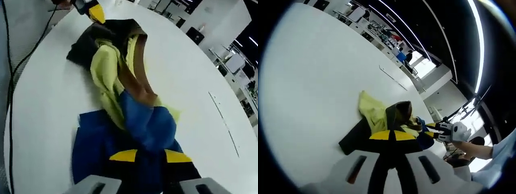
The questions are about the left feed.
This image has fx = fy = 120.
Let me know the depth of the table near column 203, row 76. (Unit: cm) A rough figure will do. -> It's 45 centimetres away.
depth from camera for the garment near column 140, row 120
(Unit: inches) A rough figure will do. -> Roughly 5 inches from the viewpoint.
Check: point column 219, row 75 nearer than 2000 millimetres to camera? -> Yes
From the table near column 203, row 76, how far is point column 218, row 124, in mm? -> 263 millimetres
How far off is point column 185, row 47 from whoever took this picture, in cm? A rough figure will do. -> About 63 centimetres.
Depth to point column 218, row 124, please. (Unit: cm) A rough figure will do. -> Roughly 27 centimetres from the viewpoint.
